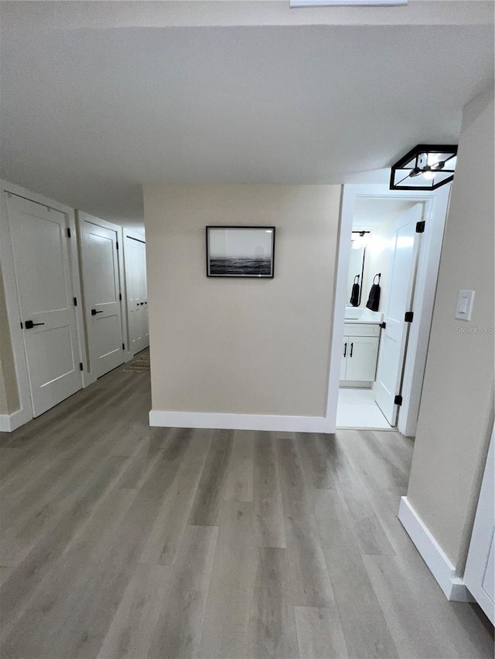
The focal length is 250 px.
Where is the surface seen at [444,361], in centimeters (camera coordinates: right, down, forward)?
(95, 15, 122)

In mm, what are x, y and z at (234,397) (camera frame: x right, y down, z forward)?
(-121, 645, 2398)

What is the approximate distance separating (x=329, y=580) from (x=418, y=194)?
8.74 feet

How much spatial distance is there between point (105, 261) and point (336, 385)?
3464 millimetres

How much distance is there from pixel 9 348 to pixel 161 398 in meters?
1.42

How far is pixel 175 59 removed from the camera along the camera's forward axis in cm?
90

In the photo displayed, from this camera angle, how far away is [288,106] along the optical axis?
3.72ft

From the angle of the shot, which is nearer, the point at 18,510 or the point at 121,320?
the point at 18,510

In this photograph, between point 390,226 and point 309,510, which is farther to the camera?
point 390,226

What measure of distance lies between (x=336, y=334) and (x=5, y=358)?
2952 mm

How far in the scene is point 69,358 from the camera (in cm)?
302

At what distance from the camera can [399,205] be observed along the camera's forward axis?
2.44 metres

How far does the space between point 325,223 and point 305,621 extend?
2.38 m

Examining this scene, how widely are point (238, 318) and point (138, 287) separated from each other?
3186 millimetres

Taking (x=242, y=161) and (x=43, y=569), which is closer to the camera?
(x=43, y=569)

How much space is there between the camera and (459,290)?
113 cm

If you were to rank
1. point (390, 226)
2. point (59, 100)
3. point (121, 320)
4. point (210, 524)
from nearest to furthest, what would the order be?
1. point (59, 100)
2. point (210, 524)
3. point (390, 226)
4. point (121, 320)

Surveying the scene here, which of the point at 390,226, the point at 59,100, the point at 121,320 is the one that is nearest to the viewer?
the point at 59,100

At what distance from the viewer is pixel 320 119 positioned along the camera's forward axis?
122 centimetres

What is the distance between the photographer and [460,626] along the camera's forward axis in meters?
1.03

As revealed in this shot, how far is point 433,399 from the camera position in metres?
1.29

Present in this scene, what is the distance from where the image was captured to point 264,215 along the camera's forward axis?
2115 mm

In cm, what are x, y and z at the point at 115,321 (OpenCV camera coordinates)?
(-206, -12, 395)
